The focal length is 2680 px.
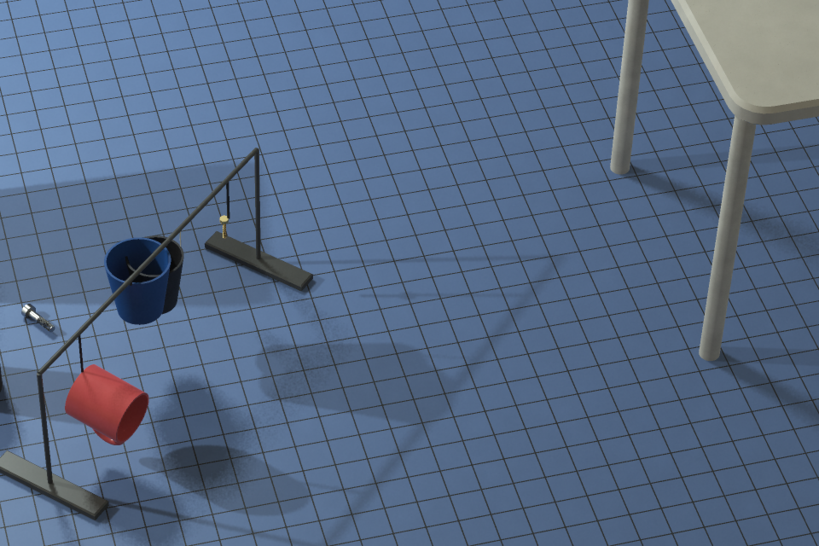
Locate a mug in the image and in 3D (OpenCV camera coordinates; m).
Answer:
(107, 404), at (-0.378, 0.165, 3.345)

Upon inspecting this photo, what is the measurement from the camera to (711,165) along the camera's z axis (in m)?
3.886

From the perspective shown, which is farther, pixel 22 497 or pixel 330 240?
pixel 330 240

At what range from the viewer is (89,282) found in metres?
3.681

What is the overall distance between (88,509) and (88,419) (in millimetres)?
117

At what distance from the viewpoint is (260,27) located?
13.377 ft

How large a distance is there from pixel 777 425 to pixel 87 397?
0.907 meters

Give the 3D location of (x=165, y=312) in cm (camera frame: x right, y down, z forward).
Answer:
(-31.9, 5.2, 350.1)

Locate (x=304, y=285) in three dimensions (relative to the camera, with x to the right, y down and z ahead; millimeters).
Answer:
(-144, 17, 3680)

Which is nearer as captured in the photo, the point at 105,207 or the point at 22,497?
the point at 22,497

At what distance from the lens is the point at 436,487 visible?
3.437m

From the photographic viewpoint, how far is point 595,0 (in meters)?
4.146

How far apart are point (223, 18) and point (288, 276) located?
0.579 meters

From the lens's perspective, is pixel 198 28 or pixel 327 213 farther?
pixel 198 28

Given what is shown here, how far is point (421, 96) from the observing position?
13.040ft

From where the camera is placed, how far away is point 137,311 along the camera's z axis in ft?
11.283

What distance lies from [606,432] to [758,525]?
0.792 ft

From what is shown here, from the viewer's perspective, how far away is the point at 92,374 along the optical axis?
336.6cm
